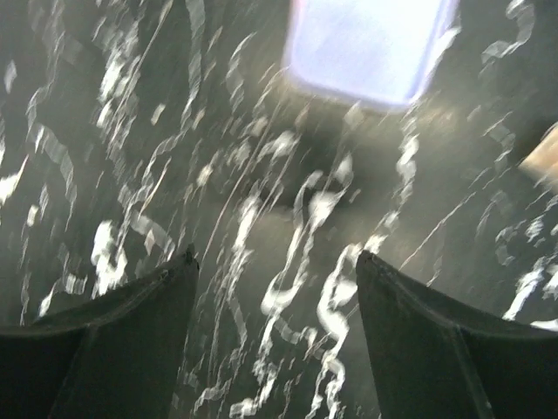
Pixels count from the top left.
Nearer to camera: point column 91, row 369, or point column 350, row 161? Point column 91, row 369
Find the depth of point column 481, row 196. Around 21.0 cm
How far does the camera sit from point column 278, row 87? Around 20.6 cm
I want to know how far point column 157, row 44 is from the camera. Around 20.7 cm
what is distance of point column 438, row 171 to the camera Around 20.9 cm
please estimate depth for point column 119, row 284 Around 25.6 cm
